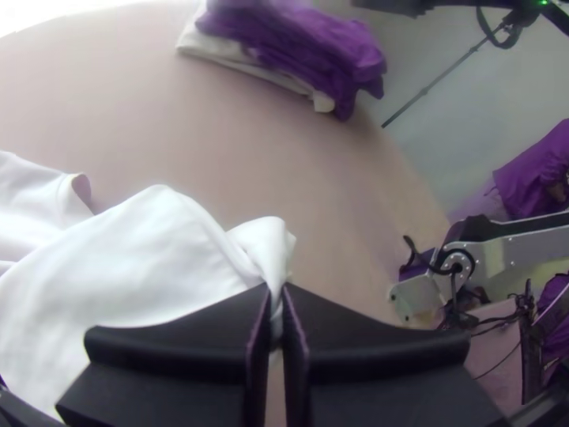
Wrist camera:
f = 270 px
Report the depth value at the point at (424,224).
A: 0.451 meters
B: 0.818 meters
A: 0.451 meters
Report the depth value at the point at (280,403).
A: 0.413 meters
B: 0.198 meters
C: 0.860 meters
B: 0.198 meters
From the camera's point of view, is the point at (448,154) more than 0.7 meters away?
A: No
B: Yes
B: Yes
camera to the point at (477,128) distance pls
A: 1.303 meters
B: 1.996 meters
A: 1.303 meters
